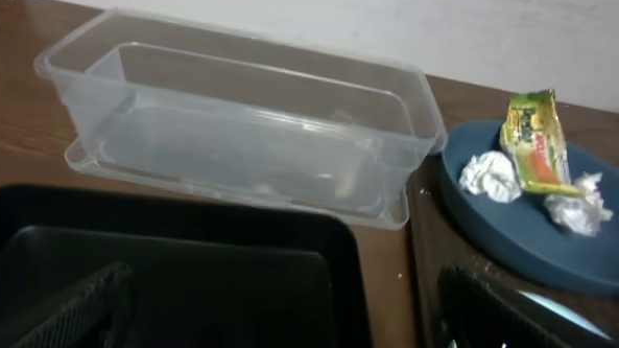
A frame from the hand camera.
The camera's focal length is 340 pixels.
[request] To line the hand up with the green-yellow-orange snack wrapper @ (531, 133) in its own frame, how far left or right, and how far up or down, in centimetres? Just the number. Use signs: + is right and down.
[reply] (+26.9, +6.3)
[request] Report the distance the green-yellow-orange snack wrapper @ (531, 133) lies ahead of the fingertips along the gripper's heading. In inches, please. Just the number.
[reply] 10.8
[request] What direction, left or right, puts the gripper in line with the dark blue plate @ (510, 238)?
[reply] right
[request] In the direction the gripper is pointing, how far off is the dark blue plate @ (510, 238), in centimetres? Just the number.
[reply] 14.3
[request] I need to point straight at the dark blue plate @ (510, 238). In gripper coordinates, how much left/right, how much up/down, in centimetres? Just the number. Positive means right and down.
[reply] (+17.8, +10.1)
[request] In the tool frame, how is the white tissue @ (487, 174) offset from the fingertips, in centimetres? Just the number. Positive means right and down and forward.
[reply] (+20.6, +9.2, +23.4)
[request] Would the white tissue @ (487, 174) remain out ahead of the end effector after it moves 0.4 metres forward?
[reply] no
